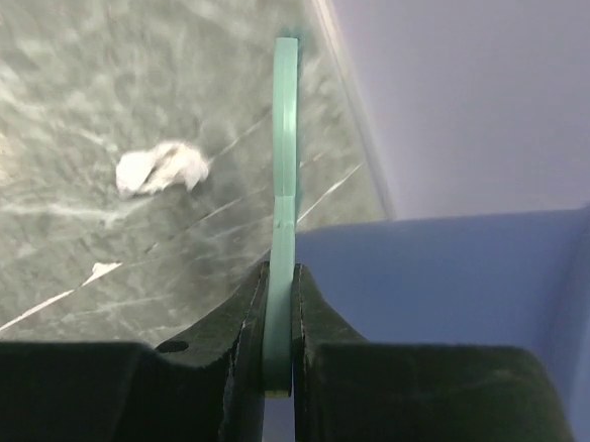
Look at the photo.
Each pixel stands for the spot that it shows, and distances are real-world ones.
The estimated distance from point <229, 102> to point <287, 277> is 26cm.
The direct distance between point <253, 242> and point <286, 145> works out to 22cm.
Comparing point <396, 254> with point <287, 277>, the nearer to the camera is point <287, 277>.
